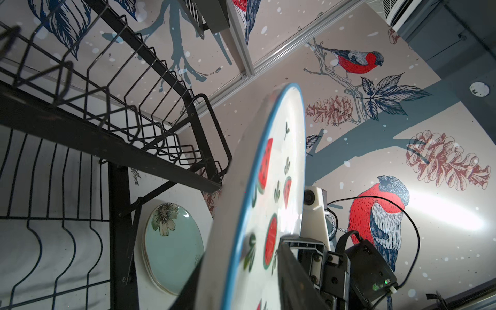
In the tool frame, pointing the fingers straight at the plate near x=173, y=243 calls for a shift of 17.8 centimeters left and 29.4 centimeters down.
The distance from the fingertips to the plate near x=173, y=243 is 41.3 centimeters.
